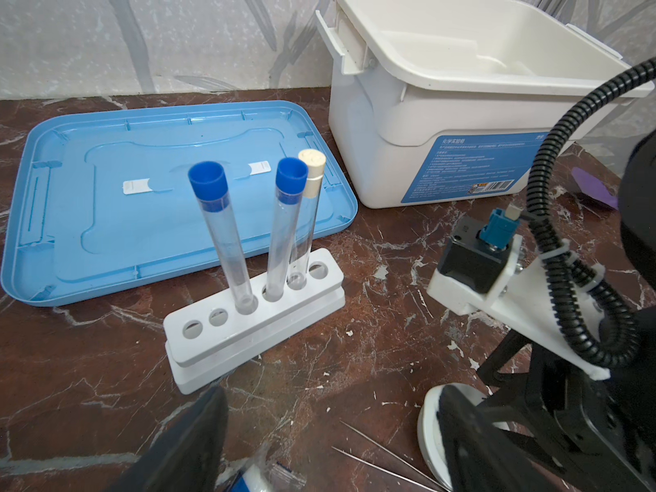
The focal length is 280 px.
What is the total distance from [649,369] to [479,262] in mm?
80

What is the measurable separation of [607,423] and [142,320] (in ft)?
1.036

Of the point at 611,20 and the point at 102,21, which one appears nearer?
the point at 102,21

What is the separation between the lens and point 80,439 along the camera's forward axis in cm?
19.8

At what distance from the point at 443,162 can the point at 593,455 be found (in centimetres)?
25.6

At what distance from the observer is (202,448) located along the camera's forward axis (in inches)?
3.17

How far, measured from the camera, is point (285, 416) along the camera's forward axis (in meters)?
0.224

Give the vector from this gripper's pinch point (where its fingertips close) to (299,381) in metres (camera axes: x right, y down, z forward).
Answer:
(-0.026, 0.059, 0.145)

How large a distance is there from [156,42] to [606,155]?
864 mm

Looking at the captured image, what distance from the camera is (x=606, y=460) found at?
0.121 m

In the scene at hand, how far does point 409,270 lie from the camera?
32.2 centimetres

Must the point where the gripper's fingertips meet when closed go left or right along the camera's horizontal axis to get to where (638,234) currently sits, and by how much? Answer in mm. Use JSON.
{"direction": "right", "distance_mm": 103}

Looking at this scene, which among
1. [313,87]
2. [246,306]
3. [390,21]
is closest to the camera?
[246,306]

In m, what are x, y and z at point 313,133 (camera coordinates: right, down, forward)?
(-0.022, -0.159, 0.417)

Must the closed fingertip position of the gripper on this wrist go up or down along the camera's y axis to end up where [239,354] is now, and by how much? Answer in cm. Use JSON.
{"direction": "down", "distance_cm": 3.5}

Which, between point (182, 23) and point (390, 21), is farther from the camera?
point (182, 23)

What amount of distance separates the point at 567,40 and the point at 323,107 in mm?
350

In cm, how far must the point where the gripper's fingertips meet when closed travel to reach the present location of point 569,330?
11.7

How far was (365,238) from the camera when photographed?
33.7 centimetres

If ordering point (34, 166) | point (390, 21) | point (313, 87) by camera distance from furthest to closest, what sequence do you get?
1. point (313, 87)
2. point (390, 21)
3. point (34, 166)

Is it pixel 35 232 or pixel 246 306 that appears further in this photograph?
pixel 35 232

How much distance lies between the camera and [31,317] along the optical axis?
23.4 cm

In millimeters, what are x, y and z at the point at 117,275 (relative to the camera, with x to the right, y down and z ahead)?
(-194, 25, 259)

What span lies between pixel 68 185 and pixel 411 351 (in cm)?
39.6

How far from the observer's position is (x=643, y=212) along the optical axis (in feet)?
0.297

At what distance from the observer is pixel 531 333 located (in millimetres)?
144

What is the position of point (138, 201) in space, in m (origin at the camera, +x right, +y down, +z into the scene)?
(-0.208, -0.046, 0.307)
